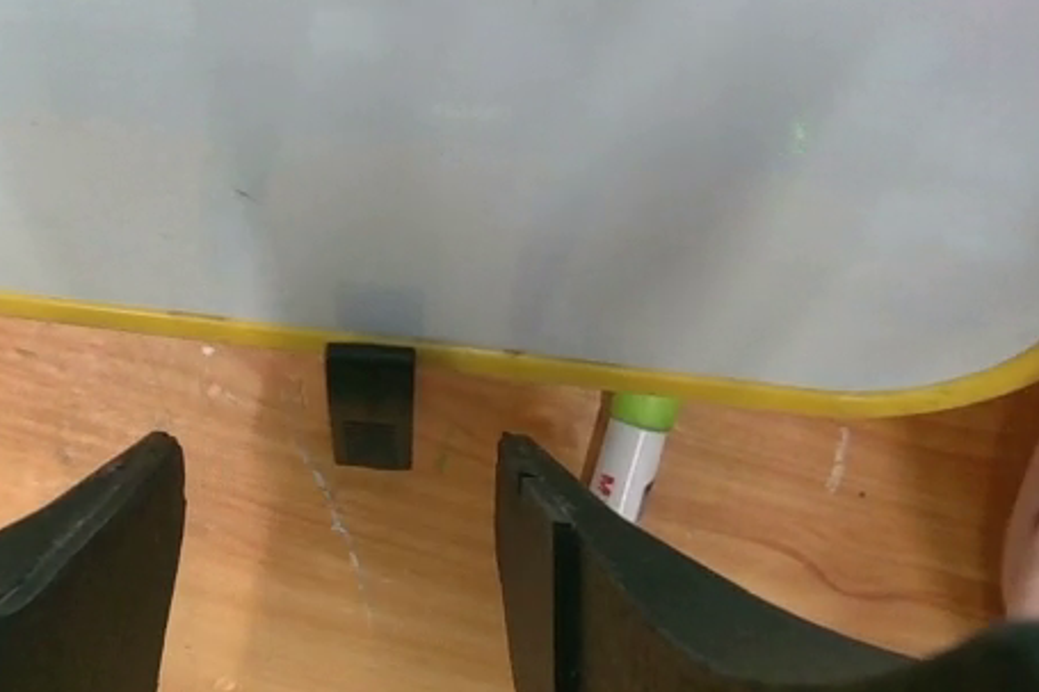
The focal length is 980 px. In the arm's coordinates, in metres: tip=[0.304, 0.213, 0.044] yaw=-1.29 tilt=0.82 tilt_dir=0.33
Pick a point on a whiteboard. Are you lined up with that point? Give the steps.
Whiteboard: pixel (731, 83)
Where the gripper would land if lowered straight down: (341, 453)
Gap right in the picture ≈ 0.043 m
Gap up in the picture ≈ 0.046 m
Picture right, in the arm's axes = (cos(yaw), sin(yaw)) = (cos(-1.29), sin(-1.29)) = (0.277, -0.961)
Picture up, in the arm's axes = (-sin(yaw), cos(yaw)) = (0.961, 0.277)
Move = gap right · picture right + gap up · picture up = 0.043 · (0.277, -0.961) + 0.046 · (0.961, 0.277) = (0.056, -0.029) m
Target = tip + move = (0.304, 0.213) + (0.056, -0.029) = (0.360, 0.184) m
Length of the move = √(0.056² + (-0.029)²) = 0.063 m
Lined up (within 0.02 m)? 0.063 ≥ 0.02, so no
